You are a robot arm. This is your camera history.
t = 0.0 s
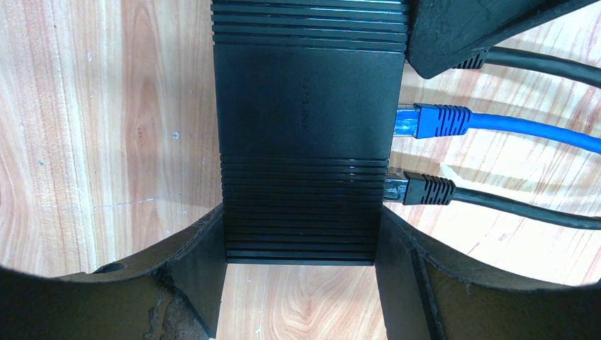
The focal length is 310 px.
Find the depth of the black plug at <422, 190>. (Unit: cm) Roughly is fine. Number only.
13

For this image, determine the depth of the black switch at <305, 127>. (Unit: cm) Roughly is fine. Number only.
11

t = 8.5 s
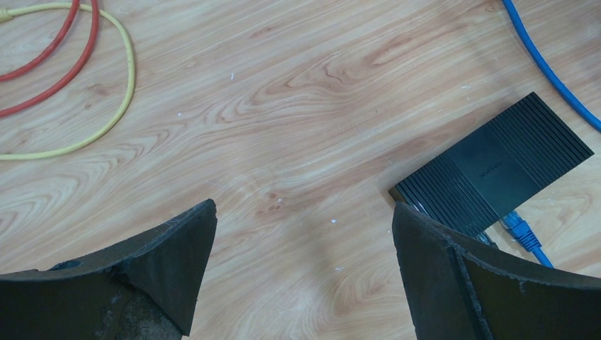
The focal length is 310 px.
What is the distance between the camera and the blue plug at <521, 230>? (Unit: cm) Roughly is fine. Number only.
23

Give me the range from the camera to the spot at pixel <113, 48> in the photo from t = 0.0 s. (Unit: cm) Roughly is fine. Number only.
12

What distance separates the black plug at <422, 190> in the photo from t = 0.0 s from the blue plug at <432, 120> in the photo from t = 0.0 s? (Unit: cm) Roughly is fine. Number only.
3

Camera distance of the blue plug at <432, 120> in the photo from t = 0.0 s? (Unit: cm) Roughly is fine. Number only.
12

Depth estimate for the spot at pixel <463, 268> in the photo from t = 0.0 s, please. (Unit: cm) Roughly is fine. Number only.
7

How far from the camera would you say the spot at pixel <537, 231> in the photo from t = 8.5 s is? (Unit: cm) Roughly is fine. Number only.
25

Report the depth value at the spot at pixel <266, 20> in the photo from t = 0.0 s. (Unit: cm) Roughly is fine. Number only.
10

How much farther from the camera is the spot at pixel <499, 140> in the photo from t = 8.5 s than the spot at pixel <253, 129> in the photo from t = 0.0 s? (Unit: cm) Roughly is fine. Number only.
13

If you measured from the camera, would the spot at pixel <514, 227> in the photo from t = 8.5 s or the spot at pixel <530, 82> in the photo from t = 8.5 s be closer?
spot at pixel <514, 227> in the photo from t = 8.5 s

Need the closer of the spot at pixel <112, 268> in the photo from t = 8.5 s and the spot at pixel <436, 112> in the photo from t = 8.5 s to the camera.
spot at pixel <112, 268> in the photo from t = 8.5 s

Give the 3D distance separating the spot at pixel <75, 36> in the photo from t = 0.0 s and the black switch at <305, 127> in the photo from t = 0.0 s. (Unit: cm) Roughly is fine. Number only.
10

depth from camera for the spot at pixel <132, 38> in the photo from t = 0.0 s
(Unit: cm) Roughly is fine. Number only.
12

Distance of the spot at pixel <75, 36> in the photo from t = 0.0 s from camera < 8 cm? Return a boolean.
false

